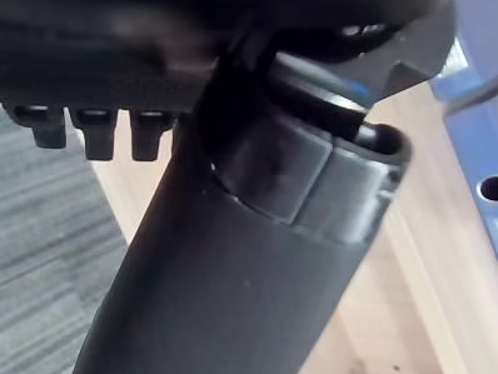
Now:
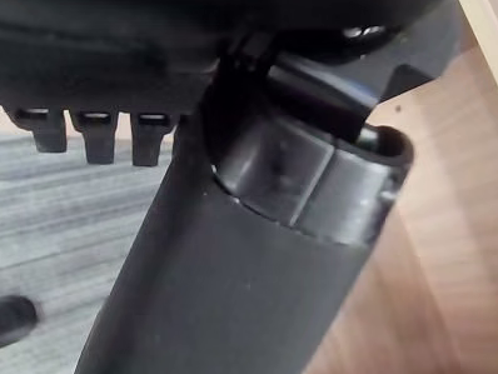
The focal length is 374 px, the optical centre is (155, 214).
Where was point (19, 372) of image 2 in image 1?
out of view
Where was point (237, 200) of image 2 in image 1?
moved
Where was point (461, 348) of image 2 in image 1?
hidden
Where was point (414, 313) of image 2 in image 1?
hidden
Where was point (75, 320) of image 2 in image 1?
out of view
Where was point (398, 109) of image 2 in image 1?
hidden
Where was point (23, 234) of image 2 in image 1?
out of view
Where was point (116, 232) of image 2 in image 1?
out of view
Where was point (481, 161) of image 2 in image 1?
hidden
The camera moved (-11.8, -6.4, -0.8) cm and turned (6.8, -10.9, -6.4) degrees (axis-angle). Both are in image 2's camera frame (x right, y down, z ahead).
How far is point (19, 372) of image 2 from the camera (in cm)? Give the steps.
Match in image 1: out of view, so can't triangulate
Depth ≈ 54.1 cm
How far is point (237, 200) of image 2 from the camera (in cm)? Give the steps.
Match in image 1: it moved, so can't triangulate
Depth ≈ 5.0 cm
